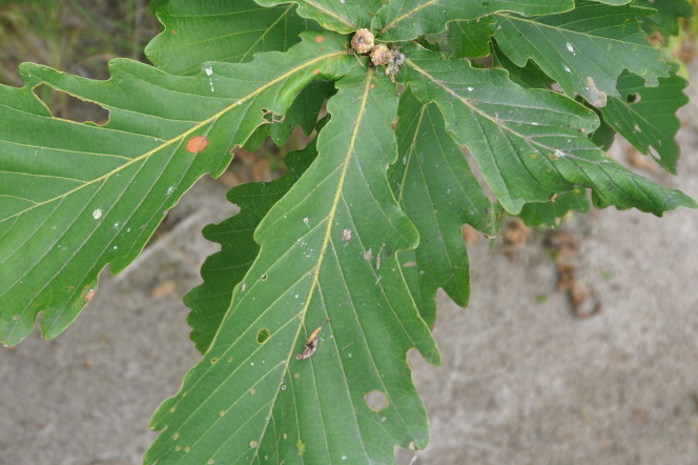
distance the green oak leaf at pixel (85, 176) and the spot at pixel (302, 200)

7.9 cm.

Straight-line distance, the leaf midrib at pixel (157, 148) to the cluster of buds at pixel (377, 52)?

9.0 cm.

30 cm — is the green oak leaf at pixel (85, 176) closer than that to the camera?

No.

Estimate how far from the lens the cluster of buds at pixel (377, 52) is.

44.8 cm.

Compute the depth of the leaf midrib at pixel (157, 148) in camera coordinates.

43.2 cm.

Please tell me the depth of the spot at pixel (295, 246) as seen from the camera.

43.9 cm.

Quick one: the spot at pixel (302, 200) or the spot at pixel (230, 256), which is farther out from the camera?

The spot at pixel (230, 256).

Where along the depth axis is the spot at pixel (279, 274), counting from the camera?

44.1 cm.

